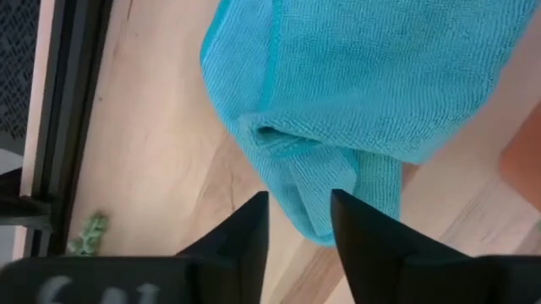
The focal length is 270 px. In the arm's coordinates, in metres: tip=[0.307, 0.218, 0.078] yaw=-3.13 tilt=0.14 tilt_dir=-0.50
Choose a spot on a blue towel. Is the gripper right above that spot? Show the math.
Blue towel: pixel (348, 80)
Going straight down, the gripper lands at: (302, 165)
Error right in the image ≈ 0.026 m
Error up in the image ≈ 0.047 m
Image right, in the arm's axes = (cos(yaw), sin(yaw)) = (cos(-3.13), sin(-3.13)) = (-1.000, -0.012)
Image up, in the arm's axes = (-sin(yaw), cos(yaw)) = (0.012, -1.000)
Move = error right * image right + error up * image up = 0.026 * (-1.000, -0.012) + 0.047 * (0.012, -1.000) = (-0.025, -0.047) m
Target = tip + move = (0.307, 0.218) + (-0.025, -0.047) = (0.282, 0.171) m
Distance to move = sqrt((-0.025)^2 + (-0.047)^2) = 0.053 m
Lined up (within 0.02 m)? 0.053 >= 0.02, so no
